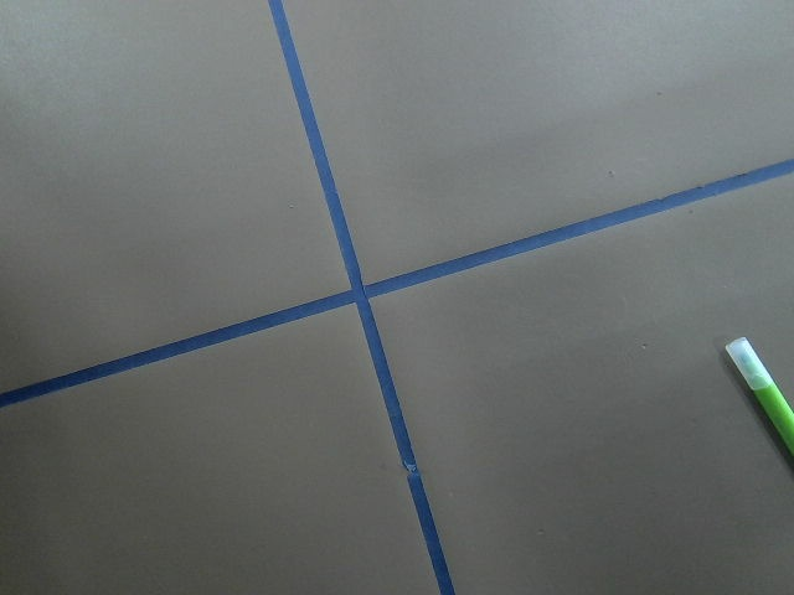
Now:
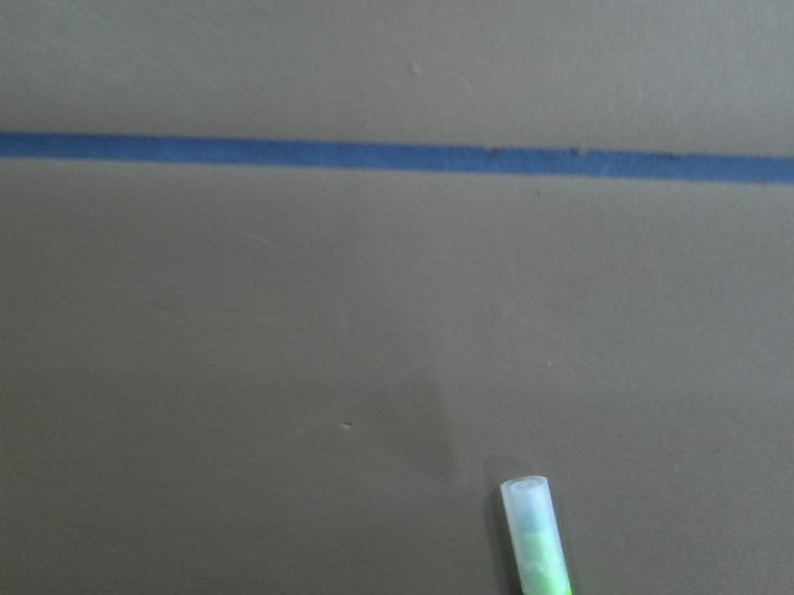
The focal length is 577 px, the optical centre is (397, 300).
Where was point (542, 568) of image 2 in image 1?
[758, 374]
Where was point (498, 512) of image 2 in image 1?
[726, 361]
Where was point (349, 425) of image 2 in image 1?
[644, 345]
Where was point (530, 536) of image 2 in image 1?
[748, 363]
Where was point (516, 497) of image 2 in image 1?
[734, 349]
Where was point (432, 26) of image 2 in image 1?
[613, 151]
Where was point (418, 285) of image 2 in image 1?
[652, 271]
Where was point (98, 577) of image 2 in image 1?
[556, 454]
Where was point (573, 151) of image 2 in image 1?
[699, 187]
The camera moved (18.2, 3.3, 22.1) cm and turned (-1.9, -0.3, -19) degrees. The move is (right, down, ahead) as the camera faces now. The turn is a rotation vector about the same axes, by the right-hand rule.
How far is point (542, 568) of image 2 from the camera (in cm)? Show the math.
In image 1: (758, 374)
Lens distortion: small
Without the rotation = (758, 374) rotated by (1.9, 0.3, 19) degrees = (719, 469)
Parallax in x = 719 − 542 = 177 px
Pixels from centre = 719 − 397 = 322 px
Depth = (focal length × move right − pixels from centre × move ahead) / parallax = (577 × 18.2 − 322 × 22.1) / 177 = (10501.4 − 7116.2) / 177 = 3385.2 / 177 = 19.1 cm
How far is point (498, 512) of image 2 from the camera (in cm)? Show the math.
In image 1: (726, 361)
Lens distortion: small
Without the rotation = (726, 361) rotated by (1.9, 0.3, 19) degrees = (693, 446)
Parallax in x = 693 − 498 = 195 px
Pixels from centre = 693 − 397 = 296 px
Depth = (focal length × move right − pixels from centre × move ahead) / parallax = (577 × 18.2 − 296 × 22.1) / 195 = (10501.4 − 6541.6) / 195 = 3959.8 / 195 = 20.3 cm
